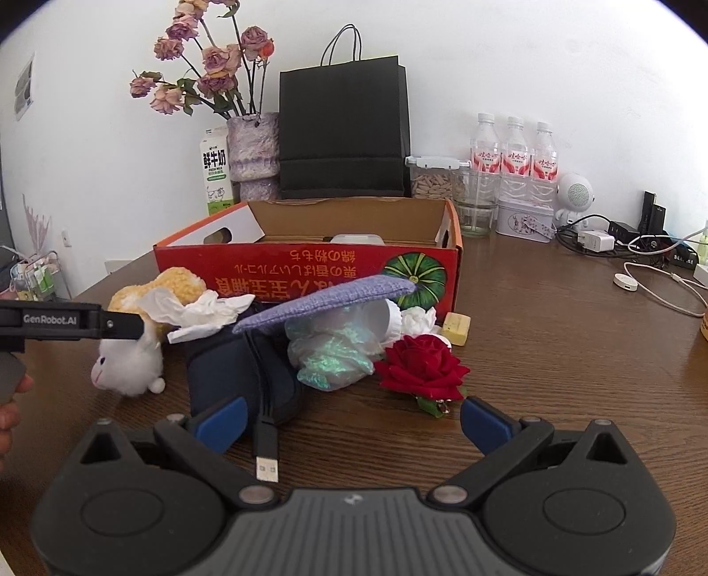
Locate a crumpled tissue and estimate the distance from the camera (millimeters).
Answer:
(199, 310), 214 millimeters

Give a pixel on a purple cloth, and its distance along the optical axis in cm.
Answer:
(322, 301), 16.3 cm

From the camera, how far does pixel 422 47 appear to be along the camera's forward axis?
500mm

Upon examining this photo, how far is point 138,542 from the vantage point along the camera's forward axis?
0.036 meters

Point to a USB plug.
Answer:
(266, 456)

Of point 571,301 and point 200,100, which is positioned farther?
point 200,100

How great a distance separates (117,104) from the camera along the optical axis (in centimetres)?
72.5

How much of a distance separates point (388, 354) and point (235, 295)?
193 millimetres

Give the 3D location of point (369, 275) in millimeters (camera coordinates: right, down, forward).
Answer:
(12, -38, 282)

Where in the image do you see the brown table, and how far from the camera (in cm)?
[552, 354], 24.3 cm

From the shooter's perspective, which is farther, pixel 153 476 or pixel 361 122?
pixel 361 122

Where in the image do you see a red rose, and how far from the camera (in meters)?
(421, 363), 0.195 meters

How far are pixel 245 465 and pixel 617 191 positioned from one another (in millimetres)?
825

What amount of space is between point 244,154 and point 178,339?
550 mm

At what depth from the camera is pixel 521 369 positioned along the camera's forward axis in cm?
23.1

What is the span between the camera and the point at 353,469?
0.555 feet

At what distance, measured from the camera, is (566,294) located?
33.7 cm

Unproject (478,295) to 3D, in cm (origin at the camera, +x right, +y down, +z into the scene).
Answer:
(13.3, -2.7, 33.9)

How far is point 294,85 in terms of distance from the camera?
1.730 ft

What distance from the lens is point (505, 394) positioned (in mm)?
210

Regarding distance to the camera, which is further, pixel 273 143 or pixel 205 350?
pixel 273 143

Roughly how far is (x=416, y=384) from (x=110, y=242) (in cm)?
137.4
